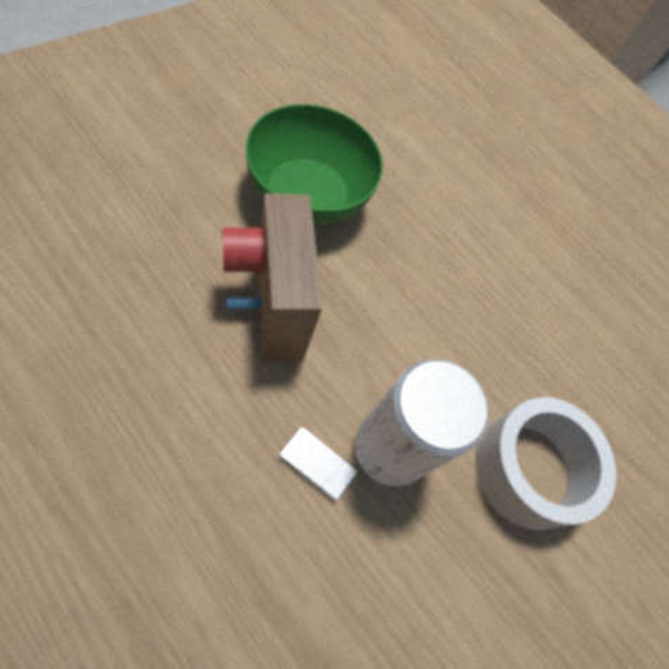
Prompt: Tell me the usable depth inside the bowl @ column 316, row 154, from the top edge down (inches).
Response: 1.9 in

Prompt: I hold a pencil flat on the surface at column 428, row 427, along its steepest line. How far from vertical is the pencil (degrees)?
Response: 90 deg

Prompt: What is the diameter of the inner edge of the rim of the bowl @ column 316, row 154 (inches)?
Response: 5.0 in

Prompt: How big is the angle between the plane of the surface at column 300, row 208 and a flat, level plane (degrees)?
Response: 0 deg

